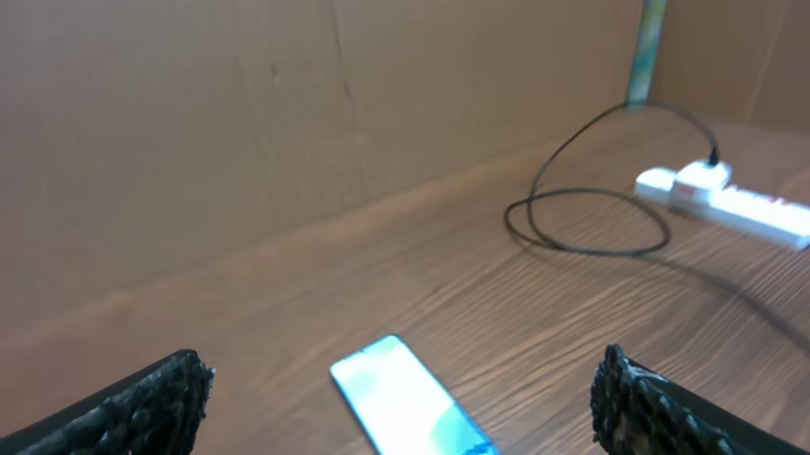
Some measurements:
Along the tool axis, the phone sits beyond the tool tip by 0.17 metres.
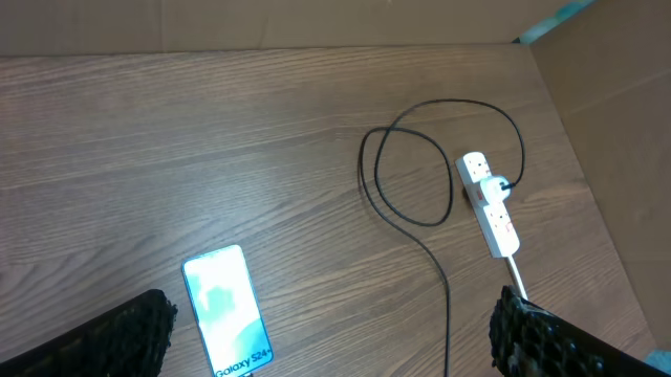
Along the tool axis, the phone sits beyond the tool tip by 0.26 metres.
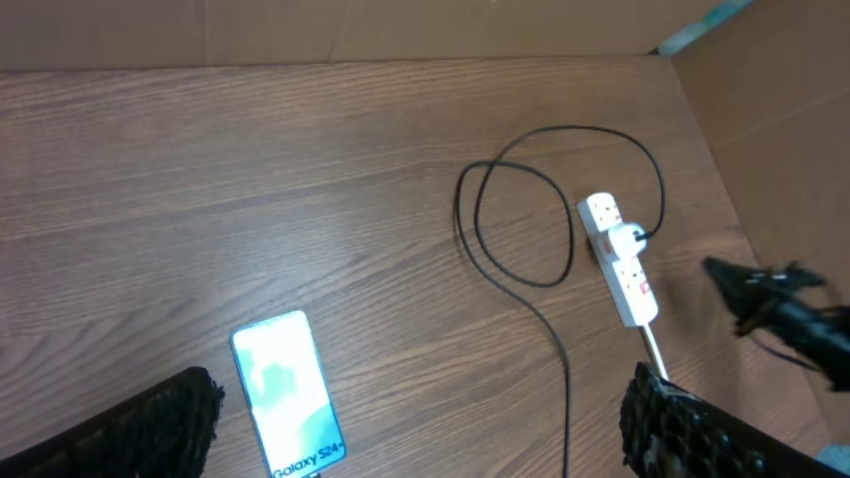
Along the tool axis, the phone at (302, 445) sits beyond the tool tip by 0.22 metres.
